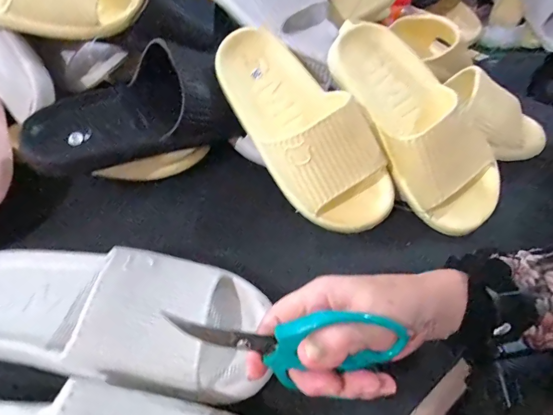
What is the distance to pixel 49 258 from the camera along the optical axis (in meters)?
0.334

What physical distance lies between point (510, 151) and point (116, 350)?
49.6cm

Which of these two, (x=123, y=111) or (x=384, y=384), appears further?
(x=123, y=111)

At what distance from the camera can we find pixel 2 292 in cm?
30.9

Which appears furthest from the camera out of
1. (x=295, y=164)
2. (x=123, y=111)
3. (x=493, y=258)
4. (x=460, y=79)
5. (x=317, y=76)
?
(x=460, y=79)

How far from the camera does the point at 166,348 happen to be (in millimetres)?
257

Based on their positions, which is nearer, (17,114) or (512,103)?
(17,114)

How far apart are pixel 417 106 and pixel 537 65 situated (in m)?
0.608

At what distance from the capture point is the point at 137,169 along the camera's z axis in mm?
404

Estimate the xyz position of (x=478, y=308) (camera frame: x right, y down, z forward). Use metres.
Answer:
(0.154, 0.076, 0.281)

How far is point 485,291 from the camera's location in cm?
27.9

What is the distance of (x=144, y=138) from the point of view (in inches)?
15.67

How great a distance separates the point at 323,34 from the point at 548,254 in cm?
37.2

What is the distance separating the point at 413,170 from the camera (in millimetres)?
370

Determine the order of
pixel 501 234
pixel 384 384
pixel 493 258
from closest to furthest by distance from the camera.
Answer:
1. pixel 384 384
2. pixel 493 258
3. pixel 501 234

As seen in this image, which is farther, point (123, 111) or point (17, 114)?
point (17, 114)

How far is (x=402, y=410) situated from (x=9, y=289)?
0.336m

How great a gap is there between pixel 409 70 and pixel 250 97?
0.183m

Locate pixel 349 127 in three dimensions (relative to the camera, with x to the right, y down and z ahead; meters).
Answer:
(0.070, -0.076, 0.350)

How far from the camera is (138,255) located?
0.302 meters

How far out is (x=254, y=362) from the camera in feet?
0.770

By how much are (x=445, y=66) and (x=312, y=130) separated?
0.332 metres

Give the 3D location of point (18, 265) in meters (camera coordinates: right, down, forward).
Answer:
(-0.231, 0.052, 0.324)
